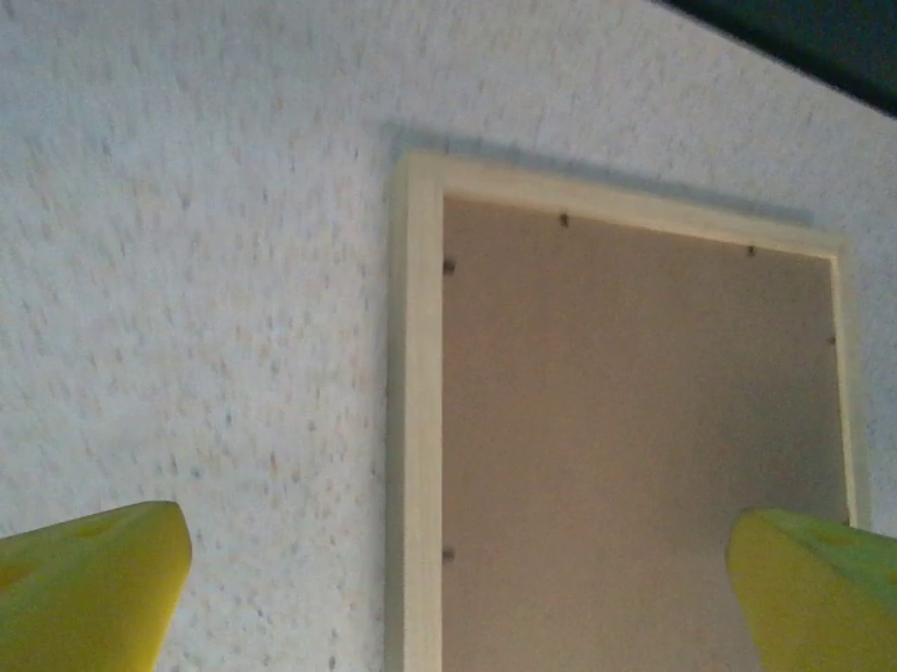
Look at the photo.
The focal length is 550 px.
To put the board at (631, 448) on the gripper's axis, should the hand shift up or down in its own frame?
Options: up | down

down

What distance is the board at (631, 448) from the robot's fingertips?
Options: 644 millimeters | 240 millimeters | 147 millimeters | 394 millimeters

240 millimeters

